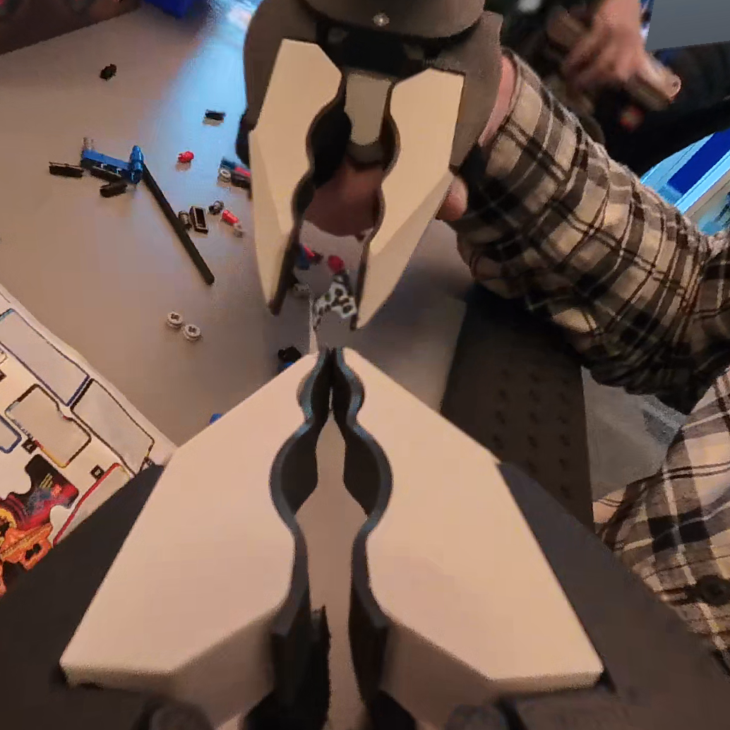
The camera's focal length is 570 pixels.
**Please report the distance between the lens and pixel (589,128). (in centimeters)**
approximately 86.5 centimeters

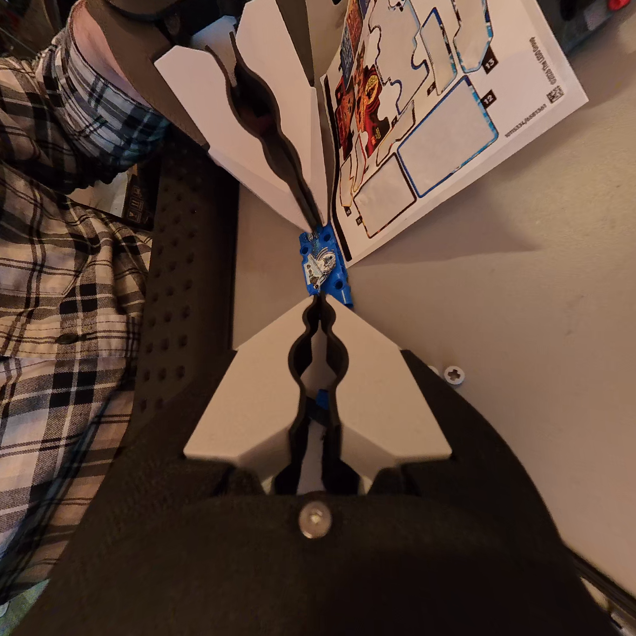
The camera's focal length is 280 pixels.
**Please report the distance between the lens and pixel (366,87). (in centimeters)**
approximately 14.7 centimeters

